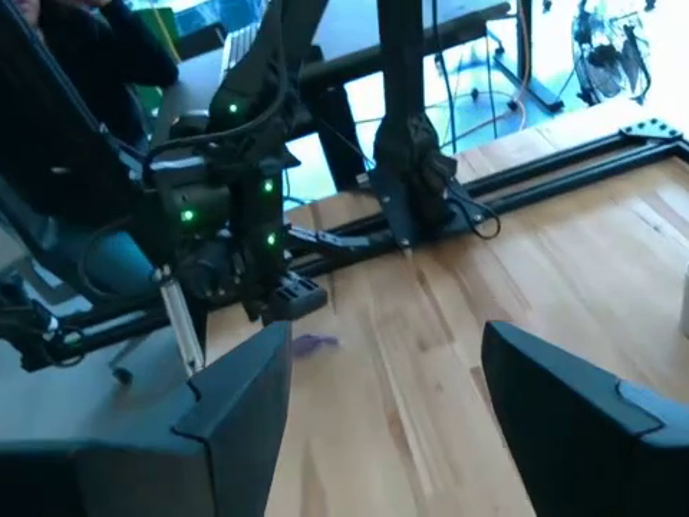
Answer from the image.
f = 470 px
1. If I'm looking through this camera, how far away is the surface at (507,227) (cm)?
Approximately 65.5 centimetres.
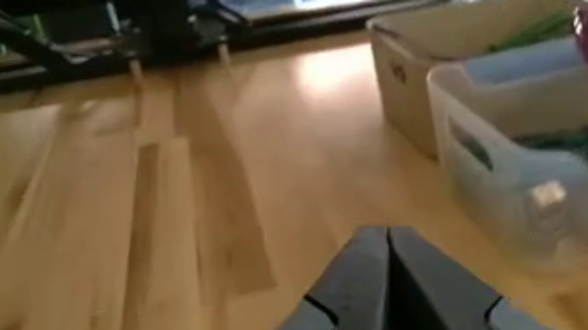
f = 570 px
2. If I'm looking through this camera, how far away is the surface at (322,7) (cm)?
Approximately 80.4 centimetres.
